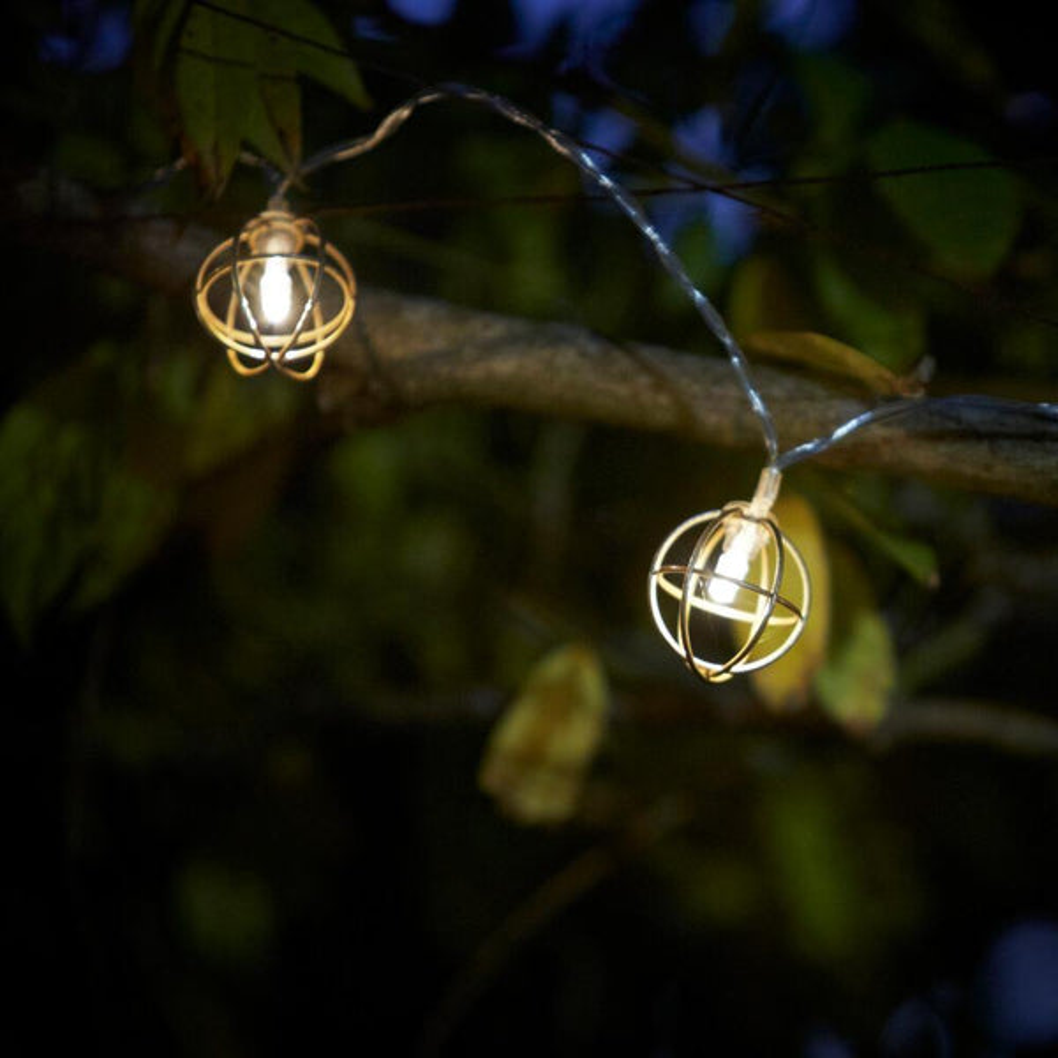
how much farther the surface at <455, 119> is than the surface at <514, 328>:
7.0 in
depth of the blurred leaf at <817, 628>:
15.9 in
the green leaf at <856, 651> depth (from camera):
16.7 in
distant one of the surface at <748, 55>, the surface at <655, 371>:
The surface at <748, 55>
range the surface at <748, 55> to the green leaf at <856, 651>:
7.3 in
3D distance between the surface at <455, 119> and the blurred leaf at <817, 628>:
10.1 in
